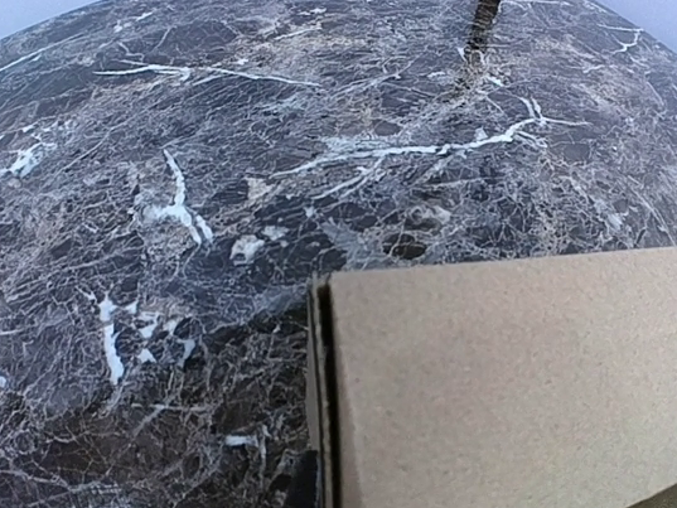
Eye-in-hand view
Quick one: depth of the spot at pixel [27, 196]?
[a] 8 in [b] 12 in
a
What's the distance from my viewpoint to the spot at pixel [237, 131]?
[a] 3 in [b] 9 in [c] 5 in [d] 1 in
b
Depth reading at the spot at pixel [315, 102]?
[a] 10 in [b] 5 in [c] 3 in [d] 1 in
a
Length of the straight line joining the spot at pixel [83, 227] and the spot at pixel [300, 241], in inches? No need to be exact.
4 in
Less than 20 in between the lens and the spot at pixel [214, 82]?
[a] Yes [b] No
a
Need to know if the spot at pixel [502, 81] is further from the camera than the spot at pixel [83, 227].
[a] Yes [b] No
a
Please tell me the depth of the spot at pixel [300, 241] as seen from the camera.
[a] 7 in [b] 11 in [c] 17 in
a
